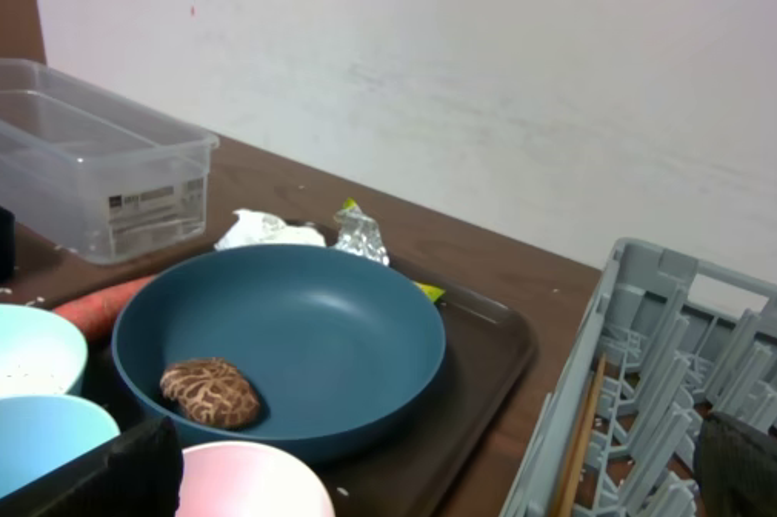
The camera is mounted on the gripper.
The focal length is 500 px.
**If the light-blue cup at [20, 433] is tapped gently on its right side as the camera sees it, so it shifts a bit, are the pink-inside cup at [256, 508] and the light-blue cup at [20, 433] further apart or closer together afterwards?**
further apart

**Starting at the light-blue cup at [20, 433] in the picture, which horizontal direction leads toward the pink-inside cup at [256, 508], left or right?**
right

